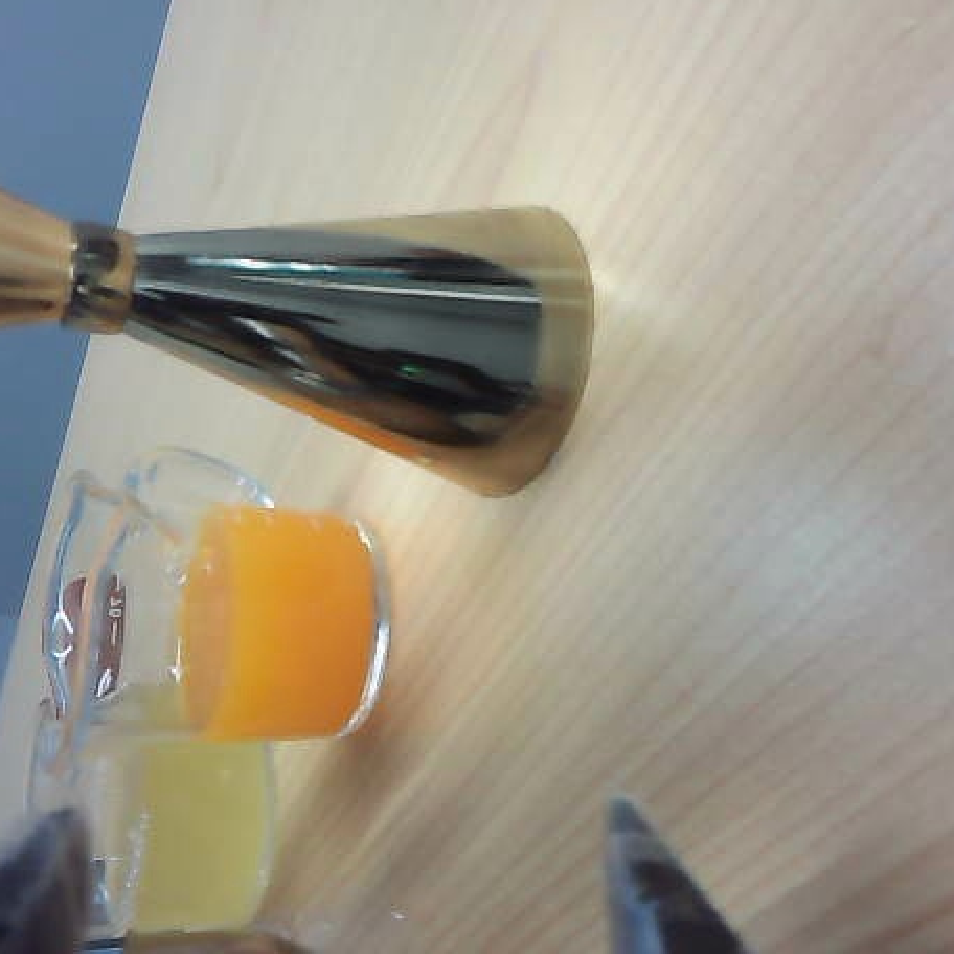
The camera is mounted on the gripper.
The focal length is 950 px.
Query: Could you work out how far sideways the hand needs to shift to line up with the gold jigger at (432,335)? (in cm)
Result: 0.7 cm right
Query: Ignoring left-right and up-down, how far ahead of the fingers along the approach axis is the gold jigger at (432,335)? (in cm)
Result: 7.2 cm
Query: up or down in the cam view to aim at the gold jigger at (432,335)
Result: up
